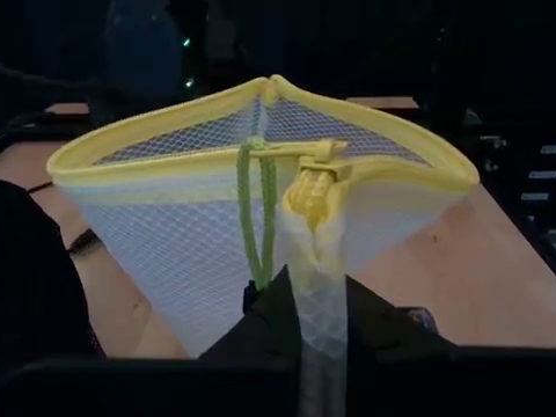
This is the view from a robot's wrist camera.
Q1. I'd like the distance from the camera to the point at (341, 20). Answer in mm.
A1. about 880 mm

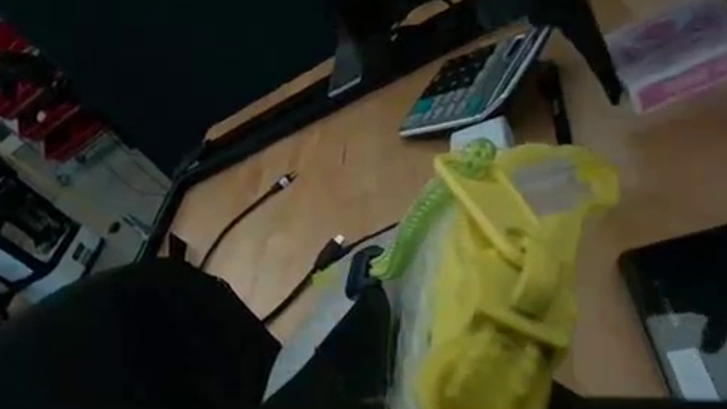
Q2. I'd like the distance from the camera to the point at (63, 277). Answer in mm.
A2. about 3102 mm

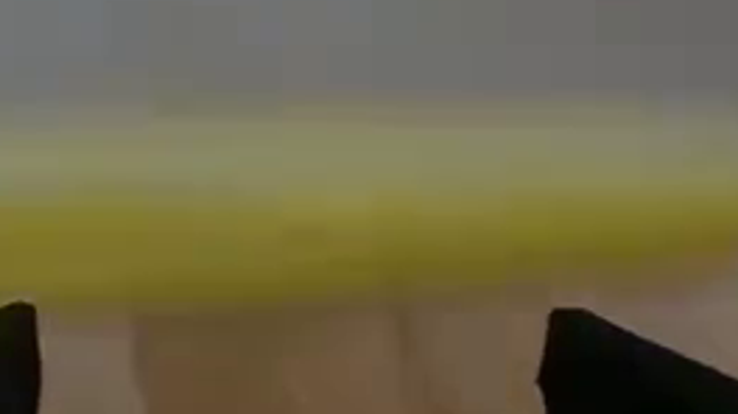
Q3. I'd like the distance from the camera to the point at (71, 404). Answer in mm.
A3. about 149 mm

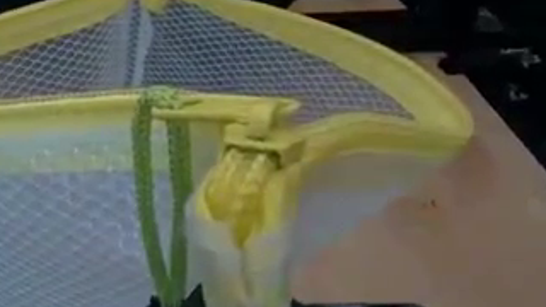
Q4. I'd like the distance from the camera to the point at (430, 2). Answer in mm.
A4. about 651 mm

